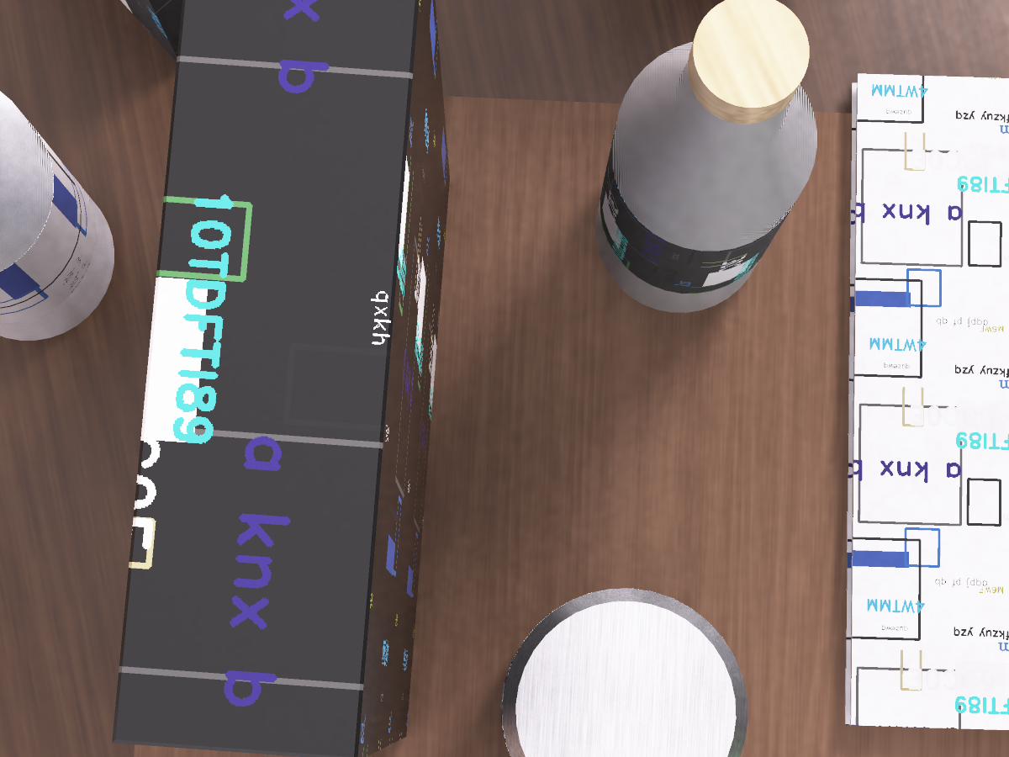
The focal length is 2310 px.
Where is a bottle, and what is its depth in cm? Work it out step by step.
Position in the image: (708, 158)
Opposite edges: (613, 132), (810, 175)
Apparent span = √((810 - 613)² + (175 - 132)²) = 202 px
Real span ≈ 5.9 cm
Distance from the camera = focal length · real span / apparent span = 2310 · 5.9 / 202 = 67.5 cm
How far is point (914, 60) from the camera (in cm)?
83.3
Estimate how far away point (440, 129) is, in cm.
70.8
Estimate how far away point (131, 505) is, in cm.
81.0
